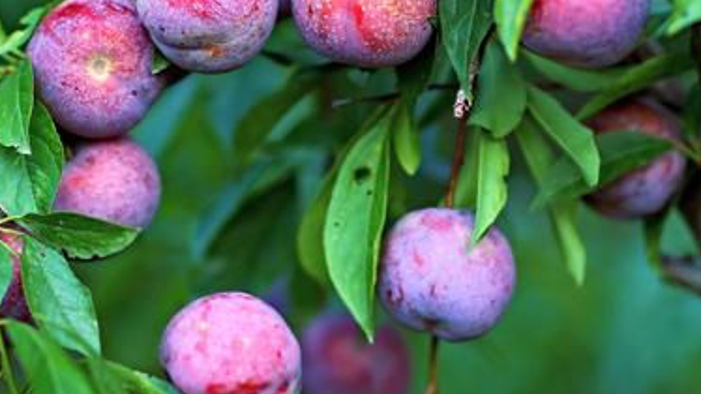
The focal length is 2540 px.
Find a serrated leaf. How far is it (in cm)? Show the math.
Location: (358, 220)
Opposite edges: (364, 333), (375, 119)
Apparent size = sqrt((375 - 364)^2 + (333 - 119)^2) = 214 px
Real size ≈ 6.6 cm
Depth = focal length * real size / apparent size = 2540 * 6.6 / 214 = 78.3 cm
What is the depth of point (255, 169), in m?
0.924
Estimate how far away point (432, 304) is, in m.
0.775
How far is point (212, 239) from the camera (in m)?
0.923
